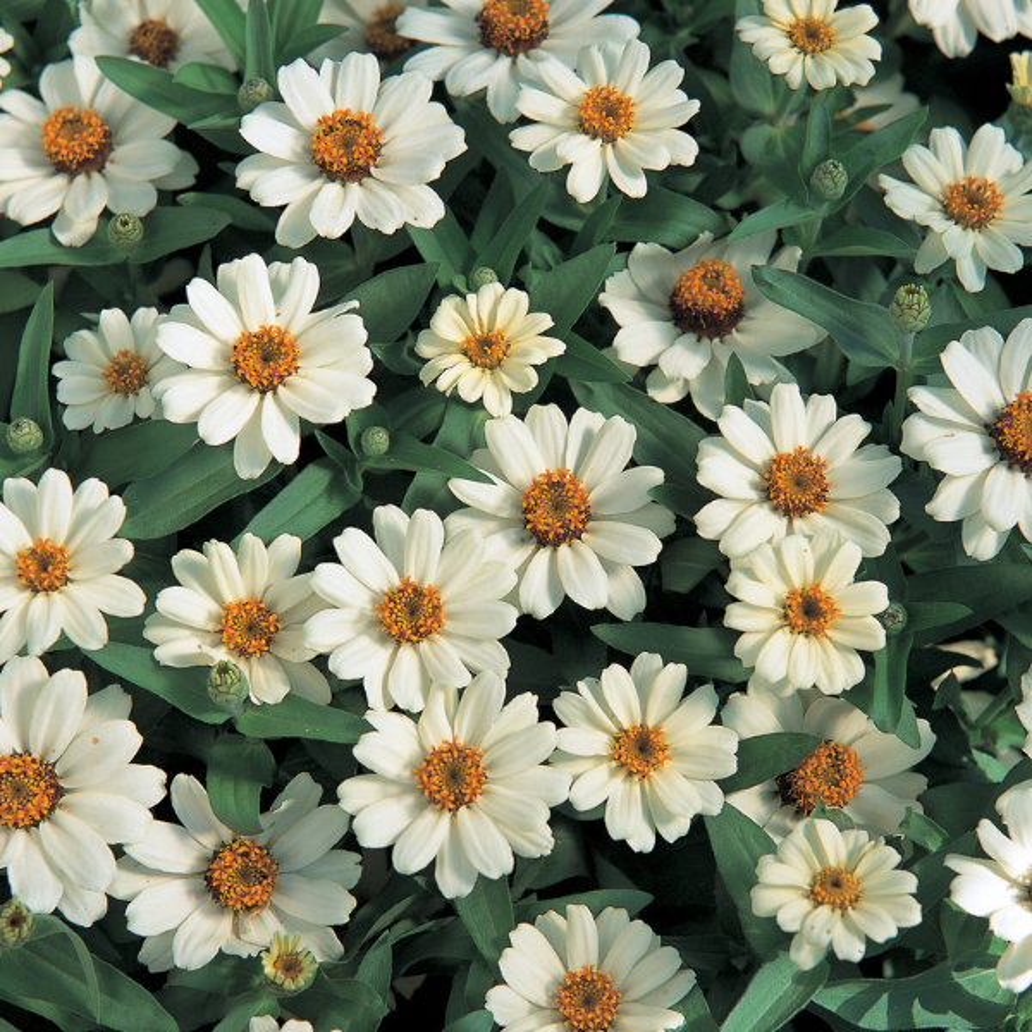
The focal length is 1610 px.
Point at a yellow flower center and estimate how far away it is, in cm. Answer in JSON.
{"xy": [823, 778], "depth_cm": 30.9}
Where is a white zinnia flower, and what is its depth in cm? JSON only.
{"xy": [238, 879], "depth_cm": 29.6}
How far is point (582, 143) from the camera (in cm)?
31.9
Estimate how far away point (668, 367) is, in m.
0.318
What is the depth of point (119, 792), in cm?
28.7
